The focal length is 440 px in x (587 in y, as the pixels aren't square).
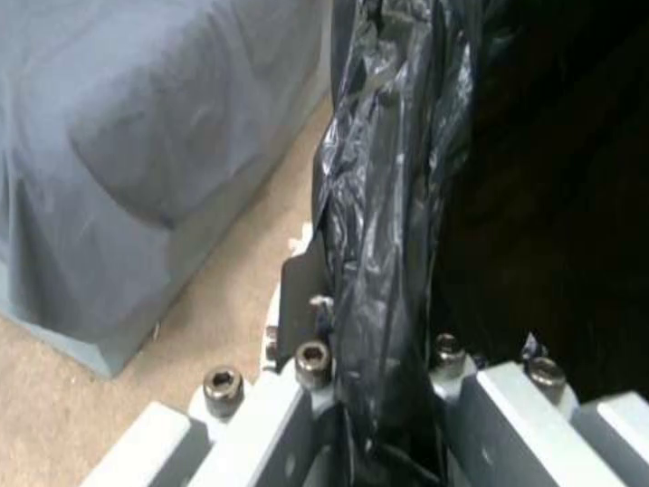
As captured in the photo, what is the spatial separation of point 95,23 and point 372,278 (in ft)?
2.023

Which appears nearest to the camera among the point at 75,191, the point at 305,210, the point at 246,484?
the point at 246,484

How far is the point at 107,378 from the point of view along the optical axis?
0.591 m

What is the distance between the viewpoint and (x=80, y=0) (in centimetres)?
64.6

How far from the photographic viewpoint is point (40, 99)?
0.437m

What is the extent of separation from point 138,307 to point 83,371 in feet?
0.615

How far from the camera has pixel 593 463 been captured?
0.070 metres

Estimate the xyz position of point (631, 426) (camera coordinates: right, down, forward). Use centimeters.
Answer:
(5.1, 2.3, 7.7)

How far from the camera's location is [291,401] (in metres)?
0.084

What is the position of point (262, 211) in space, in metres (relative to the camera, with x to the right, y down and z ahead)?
(-0.111, -0.042, 0.793)

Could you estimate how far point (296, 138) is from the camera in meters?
0.929

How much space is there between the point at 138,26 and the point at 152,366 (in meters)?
0.337

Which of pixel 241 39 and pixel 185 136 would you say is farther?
pixel 241 39

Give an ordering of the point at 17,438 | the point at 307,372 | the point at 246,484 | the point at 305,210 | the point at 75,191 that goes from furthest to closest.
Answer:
the point at 305,210 > the point at 17,438 > the point at 75,191 > the point at 307,372 > the point at 246,484

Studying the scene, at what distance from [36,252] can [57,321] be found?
0.068 m

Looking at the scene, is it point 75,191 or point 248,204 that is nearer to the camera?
point 75,191

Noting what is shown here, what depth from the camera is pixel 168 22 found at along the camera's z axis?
55.5cm

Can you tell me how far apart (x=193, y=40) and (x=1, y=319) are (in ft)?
1.536

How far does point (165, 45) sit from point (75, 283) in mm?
236

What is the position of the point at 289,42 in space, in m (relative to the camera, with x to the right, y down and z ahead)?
(-0.060, -0.255, 0.755)

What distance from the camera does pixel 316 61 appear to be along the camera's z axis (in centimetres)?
89.0

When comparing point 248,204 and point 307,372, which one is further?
point 248,204

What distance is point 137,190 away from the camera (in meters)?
0.485
